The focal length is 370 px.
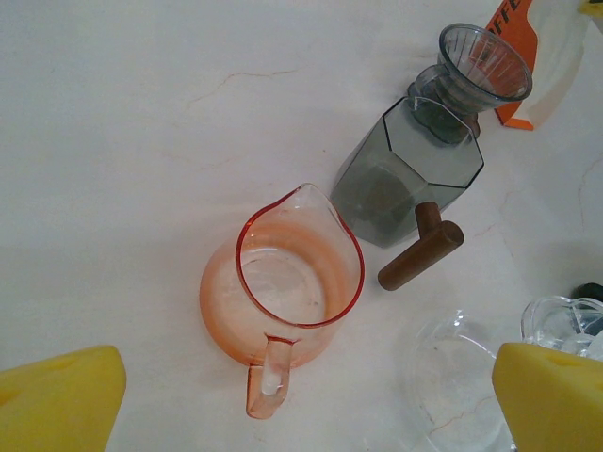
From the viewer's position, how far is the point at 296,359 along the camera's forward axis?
0.262 meters

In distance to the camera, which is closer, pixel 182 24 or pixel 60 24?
pixel 60 24

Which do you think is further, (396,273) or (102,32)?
(102,32)

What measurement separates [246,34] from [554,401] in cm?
42.0

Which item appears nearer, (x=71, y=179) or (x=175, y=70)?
(x=71, y=179)

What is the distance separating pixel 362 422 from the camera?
259mm

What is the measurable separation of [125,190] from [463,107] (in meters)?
0.324

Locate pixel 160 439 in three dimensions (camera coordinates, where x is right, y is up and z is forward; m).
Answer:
(-0.085, -0.129, 0.222)

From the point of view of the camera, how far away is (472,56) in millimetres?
395

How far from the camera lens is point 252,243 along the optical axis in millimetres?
292

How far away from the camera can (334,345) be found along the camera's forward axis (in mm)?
278

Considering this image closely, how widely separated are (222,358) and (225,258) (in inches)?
2.82

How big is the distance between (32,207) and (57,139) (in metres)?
0.060

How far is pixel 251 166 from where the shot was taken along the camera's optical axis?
32.6cm

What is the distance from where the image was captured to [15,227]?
250 millimetres

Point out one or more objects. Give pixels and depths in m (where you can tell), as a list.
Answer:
- pink-orange glass pitcher [283, 282]
- grey faceted glass jar [405, 179]
- brown wooden handle [421, 256]: 0.251 m

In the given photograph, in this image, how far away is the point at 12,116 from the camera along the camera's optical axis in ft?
0.930

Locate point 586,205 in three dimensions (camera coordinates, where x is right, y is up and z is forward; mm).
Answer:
(341, 24, 439)
